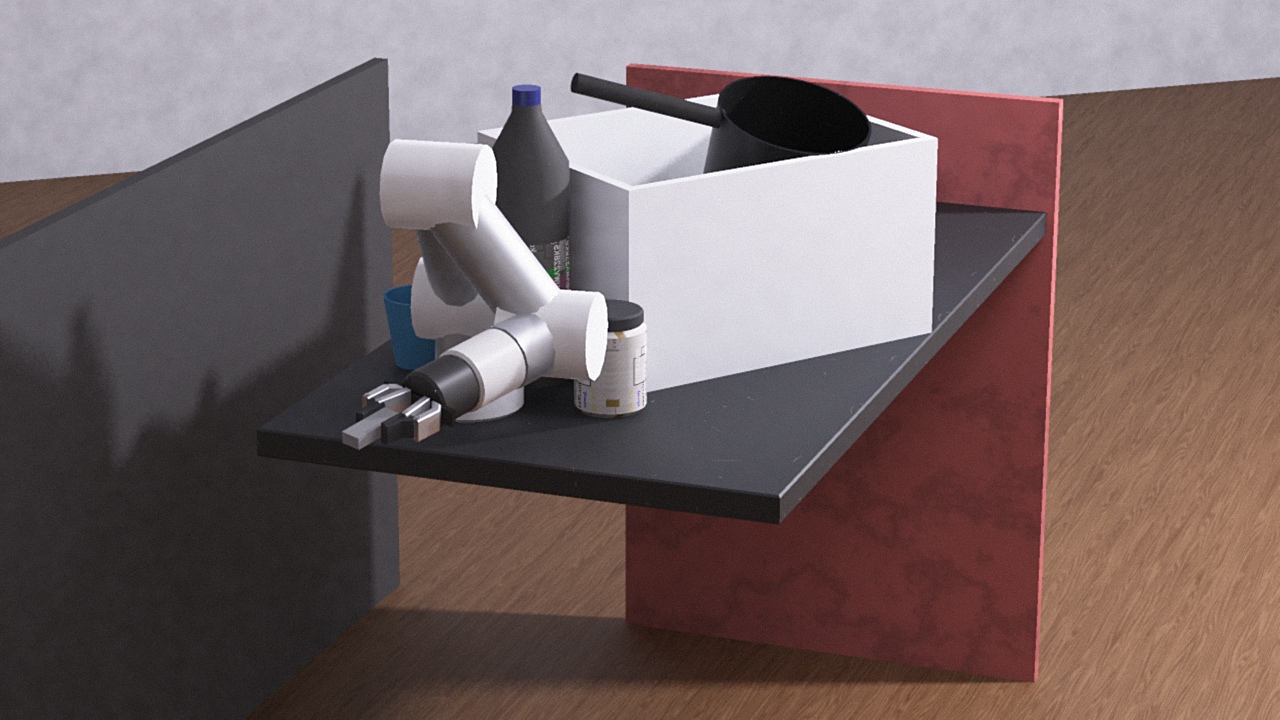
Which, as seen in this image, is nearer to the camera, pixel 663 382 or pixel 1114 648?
pixel 663 382

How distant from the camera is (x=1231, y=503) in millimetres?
4846

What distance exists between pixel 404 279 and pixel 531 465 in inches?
113.28

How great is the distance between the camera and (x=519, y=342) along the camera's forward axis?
3075 mm

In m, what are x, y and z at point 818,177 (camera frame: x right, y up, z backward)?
(0.189, 0.193, -3.388)

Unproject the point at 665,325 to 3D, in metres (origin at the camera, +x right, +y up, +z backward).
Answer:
(0.026, 0.036, -3.325)

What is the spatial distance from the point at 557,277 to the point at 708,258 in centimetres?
15.9

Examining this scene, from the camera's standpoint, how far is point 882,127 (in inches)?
138.76

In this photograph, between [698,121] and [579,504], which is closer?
[698,121]

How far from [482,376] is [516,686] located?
122.7 cm

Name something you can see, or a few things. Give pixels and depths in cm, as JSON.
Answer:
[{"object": "jar", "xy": [618, 366], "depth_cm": 323.3}]

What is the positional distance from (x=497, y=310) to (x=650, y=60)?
397.4 cm

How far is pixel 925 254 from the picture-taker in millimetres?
3499

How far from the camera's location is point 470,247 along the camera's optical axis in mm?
3103

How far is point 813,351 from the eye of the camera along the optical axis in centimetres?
344.6

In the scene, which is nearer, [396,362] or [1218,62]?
[396,362]

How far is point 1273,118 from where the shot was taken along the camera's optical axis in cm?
719.4

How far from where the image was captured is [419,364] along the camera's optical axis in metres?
3.40
